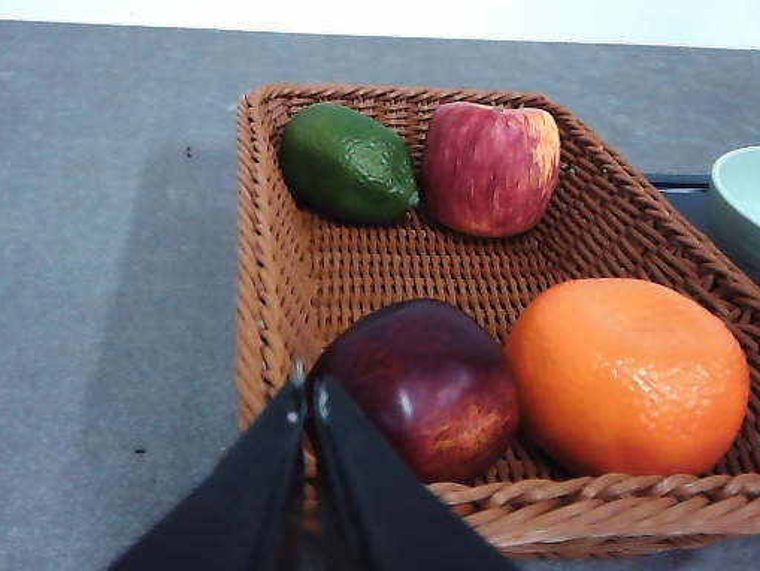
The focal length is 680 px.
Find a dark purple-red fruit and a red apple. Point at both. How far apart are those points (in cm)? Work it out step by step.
Dark purple-red fruit: pixel (418, 389), depth ~ 19.9 cm
Red apple: pixel (488, 169), depth ~ 33.5 cm
Difference across the image ~ 9.5 cm
Depth difference = 33.5 - 19.9 = 13.6 cm
Straight-line distance = sqrt(difference across the image**2 + depth difference**2) = sqrt(9.5**2 + 13.6**2) = 16.6 cm
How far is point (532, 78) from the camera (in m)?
0.645
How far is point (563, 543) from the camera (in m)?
0.209
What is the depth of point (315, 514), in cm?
17.2
